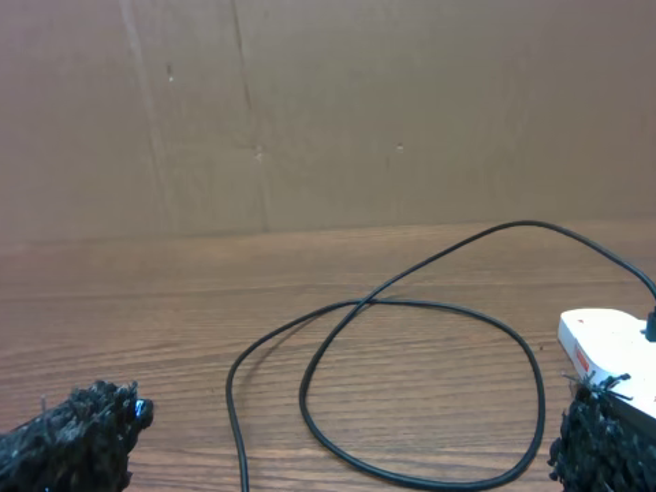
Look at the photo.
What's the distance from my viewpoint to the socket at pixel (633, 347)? 275 millimetres from the camera.
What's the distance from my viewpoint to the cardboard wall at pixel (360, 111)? 570 millimetres from the camera.
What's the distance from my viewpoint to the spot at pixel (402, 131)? 573 millimetres from the camera.
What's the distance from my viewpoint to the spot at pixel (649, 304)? 399 millimetres from the camera.
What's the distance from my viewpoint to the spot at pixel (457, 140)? 567 millimetres from the camera.
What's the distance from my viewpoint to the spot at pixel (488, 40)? 511 millimetres from the camera.
